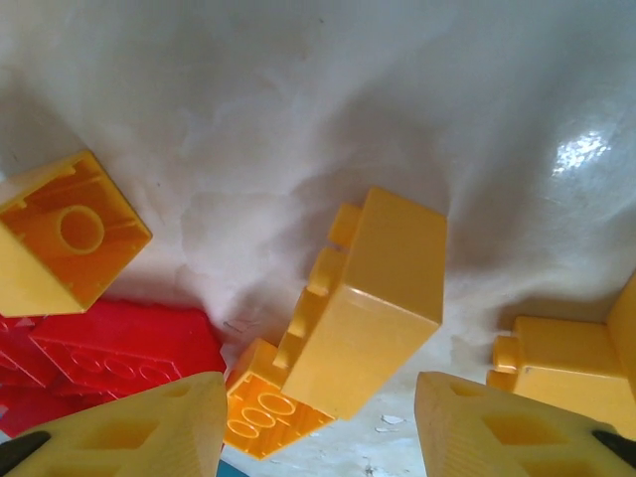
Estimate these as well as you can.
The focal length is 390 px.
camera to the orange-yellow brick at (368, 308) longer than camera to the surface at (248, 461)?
No.

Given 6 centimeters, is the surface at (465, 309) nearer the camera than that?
No.

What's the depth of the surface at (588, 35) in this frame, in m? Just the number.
0.062

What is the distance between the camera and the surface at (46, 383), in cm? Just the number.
17.2

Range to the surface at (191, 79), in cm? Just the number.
8.6

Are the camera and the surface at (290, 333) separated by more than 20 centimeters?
No.

